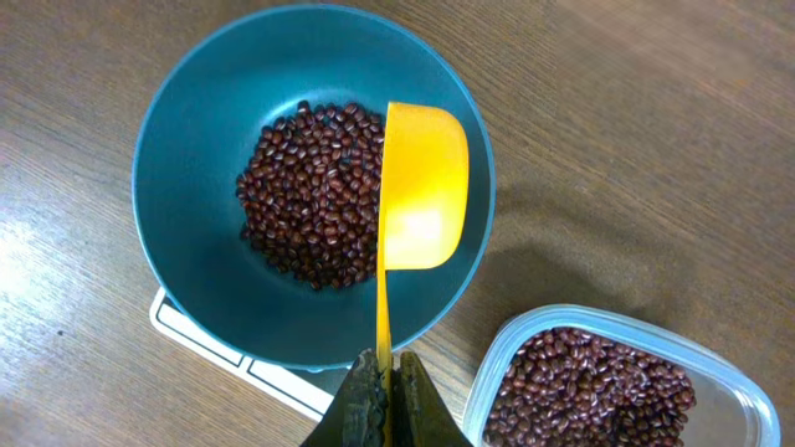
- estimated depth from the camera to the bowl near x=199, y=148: 21.7 cm
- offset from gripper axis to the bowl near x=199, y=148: left: 10.6 cm, up: 1.7 cm
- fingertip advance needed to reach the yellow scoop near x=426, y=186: 4.4 cm
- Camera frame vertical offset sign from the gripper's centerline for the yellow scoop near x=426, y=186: up
